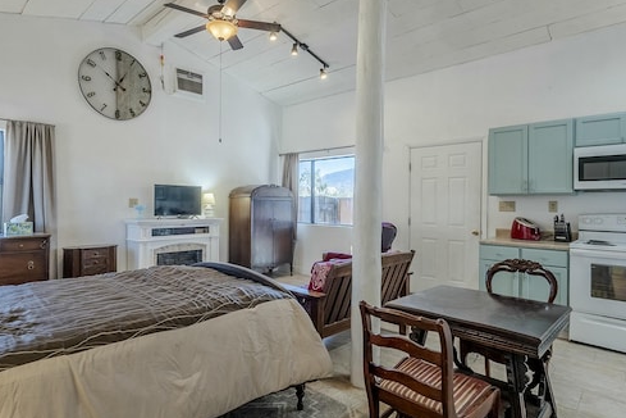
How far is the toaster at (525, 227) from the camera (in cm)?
428.1
